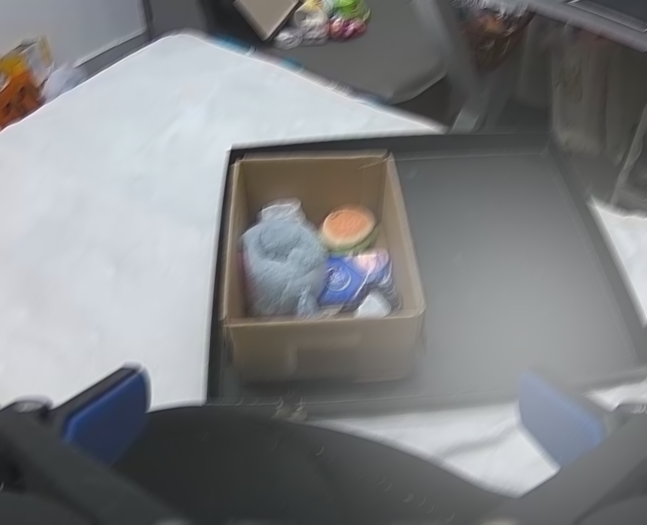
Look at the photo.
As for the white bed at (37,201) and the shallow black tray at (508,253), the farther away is the white bed.
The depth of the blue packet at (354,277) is 54 centimetres.
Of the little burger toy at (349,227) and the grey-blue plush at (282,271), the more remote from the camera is the little burger toy.
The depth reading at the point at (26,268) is 60 centimetres.
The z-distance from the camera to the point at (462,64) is 87 centimetres.
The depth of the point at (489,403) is 47 centimetres.
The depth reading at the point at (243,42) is 100 centimetres.
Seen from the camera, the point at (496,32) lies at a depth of 87 centimetres.
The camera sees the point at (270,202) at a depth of 58 centimetres.
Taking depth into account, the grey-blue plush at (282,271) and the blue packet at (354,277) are 8 centimetres apart.
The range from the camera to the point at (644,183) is 91 centimetres.
